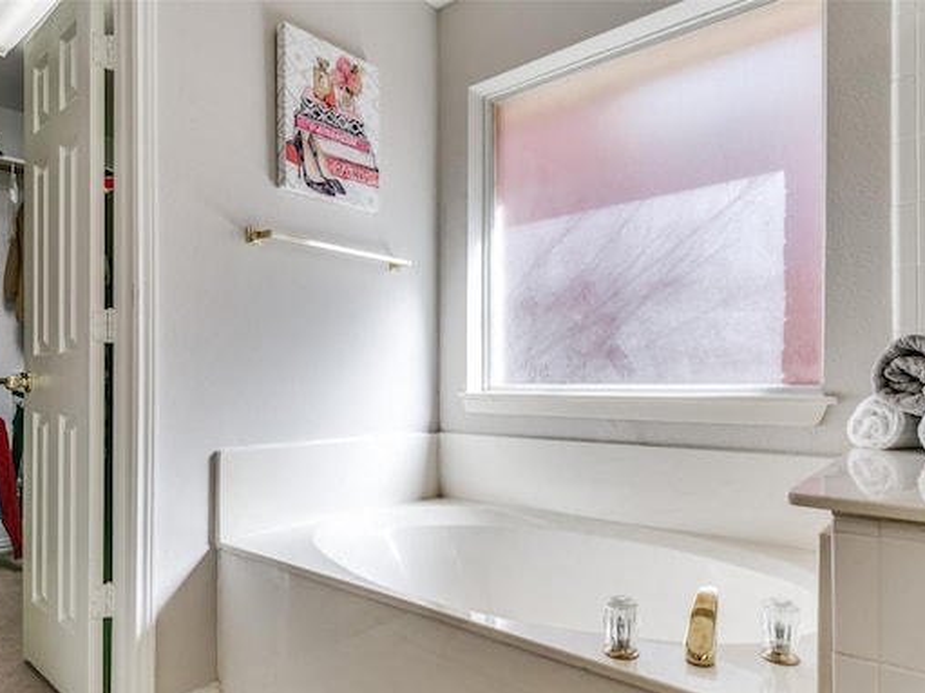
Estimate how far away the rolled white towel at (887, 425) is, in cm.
104.4
